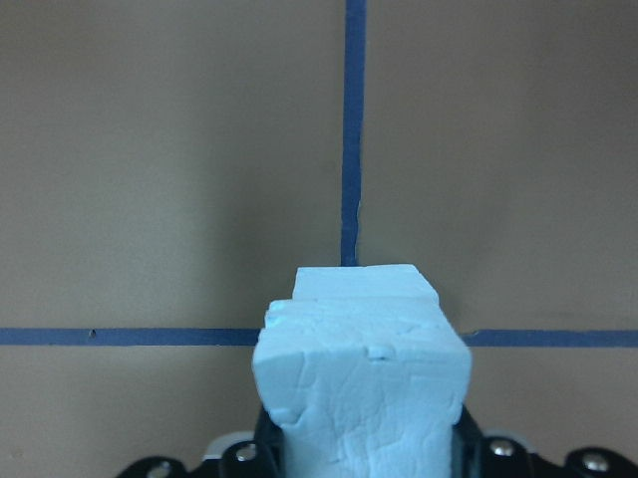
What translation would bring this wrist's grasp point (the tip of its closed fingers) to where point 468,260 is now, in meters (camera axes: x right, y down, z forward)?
(0.064, -0.047, 0.082)

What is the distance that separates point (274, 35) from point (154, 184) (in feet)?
0.32

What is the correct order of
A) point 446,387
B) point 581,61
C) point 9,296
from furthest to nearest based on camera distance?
1. point 9,296
2. point 581,61
3. point 446,387

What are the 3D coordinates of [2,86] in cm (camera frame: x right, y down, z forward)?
(-16.1, -7.6, 23.0)

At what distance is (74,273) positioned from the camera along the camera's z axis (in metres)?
0.25

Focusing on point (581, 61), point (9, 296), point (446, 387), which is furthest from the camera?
point (9, 296)

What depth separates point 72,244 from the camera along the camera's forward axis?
244mm

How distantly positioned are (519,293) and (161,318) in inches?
7.58

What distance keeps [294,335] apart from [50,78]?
189 mm

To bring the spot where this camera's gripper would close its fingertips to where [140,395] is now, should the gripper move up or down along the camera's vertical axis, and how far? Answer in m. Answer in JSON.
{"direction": "down", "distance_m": 0.030}

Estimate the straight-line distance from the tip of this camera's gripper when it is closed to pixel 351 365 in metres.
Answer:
0.03

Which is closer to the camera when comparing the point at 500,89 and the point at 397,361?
the point at 397,361

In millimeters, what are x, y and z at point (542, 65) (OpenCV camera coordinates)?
(107, -84, 224)

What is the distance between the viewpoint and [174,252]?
244mm

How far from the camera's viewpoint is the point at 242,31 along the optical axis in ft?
0.73

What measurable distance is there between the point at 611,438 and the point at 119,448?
0.921ft

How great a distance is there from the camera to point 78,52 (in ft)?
0.74

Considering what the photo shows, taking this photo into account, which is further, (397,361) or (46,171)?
(46,171)

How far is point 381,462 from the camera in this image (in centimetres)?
14.3

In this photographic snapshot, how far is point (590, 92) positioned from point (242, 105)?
0.17 metres

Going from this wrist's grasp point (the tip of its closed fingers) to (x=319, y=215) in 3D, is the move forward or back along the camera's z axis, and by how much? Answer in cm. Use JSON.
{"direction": "forward", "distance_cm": 7.9}

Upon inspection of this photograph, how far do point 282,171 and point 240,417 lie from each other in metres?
0.14

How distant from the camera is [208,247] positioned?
24.3 centimetres

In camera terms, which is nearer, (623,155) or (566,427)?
(623,155)

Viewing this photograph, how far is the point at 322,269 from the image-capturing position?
0.745 feet

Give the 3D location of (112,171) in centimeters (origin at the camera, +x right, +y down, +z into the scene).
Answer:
(-10.9, -3.4, 23.7)

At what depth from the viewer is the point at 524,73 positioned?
8.86 inches
